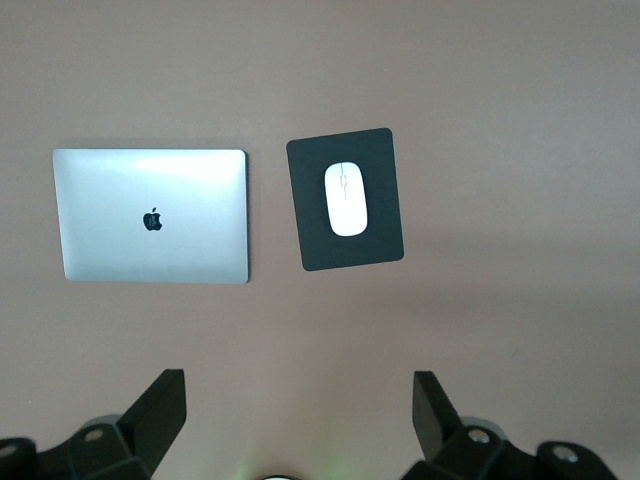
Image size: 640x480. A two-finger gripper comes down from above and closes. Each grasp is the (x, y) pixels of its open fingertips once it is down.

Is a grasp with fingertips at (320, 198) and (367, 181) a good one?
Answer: Yes

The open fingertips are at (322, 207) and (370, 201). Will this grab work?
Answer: Yes

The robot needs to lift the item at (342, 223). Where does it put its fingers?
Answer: [[320, 202], [370, 195]]

